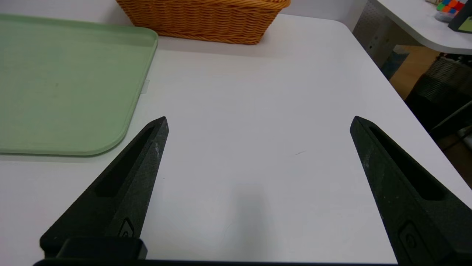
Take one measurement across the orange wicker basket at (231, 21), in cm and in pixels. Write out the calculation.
True size ≈ 23.2 cm
Edge pixels: (132, 22), (271, 22)
Size in the image = 271 - 132 = 139 px
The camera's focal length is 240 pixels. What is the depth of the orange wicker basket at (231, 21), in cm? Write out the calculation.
Depth = focal length · true size / size in the image = 240 · 23.2 / 139 = 40.1 cm
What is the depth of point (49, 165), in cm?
23.3
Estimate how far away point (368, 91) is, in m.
0.389
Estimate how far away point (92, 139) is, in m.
0.258
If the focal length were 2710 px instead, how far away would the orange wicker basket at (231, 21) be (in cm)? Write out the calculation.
Depth = focal length · true size / size in the image = 2710 · 23.2 / 139 = 452.3 cm
